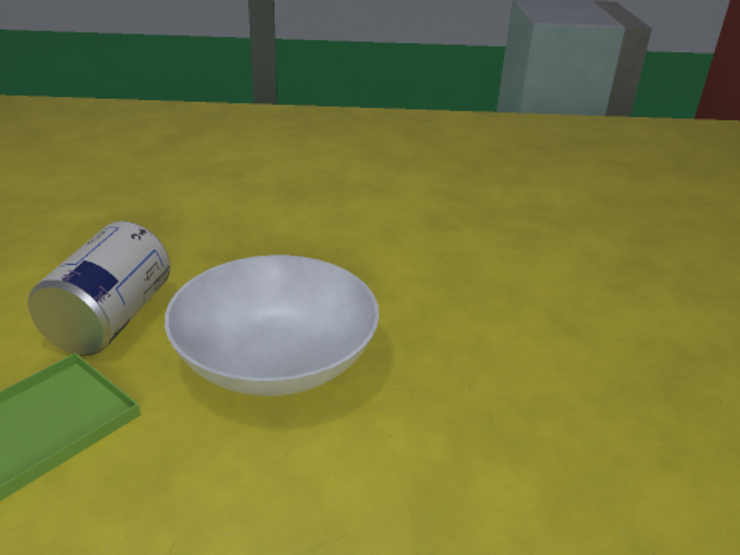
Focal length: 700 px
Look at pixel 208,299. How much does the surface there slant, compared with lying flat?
around 56 deg
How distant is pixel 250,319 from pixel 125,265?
around 4.6 inches
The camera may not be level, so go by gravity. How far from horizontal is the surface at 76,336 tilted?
around 90 deg
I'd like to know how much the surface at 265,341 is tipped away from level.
around 0 deg
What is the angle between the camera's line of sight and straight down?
around 57 deg
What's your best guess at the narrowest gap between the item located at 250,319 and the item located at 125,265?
around 1.5 inches
